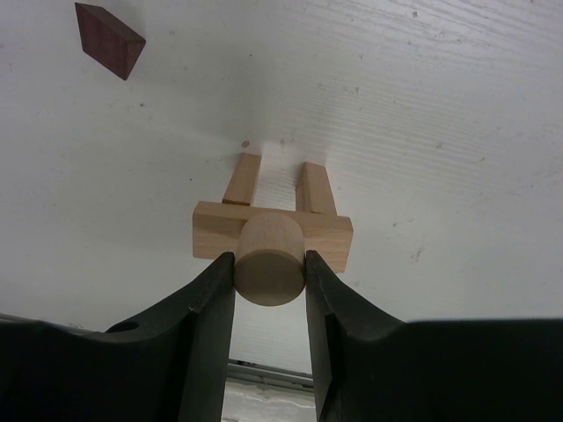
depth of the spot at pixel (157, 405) It's 6 centimeters away.
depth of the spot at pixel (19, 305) It's 30 centimeters away.
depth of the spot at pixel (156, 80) It's 21 centimeters away.
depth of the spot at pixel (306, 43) It's 20 centimeters away.
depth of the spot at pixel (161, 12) It's 20 centimeters away.
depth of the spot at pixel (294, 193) It's 25 centimeters away.
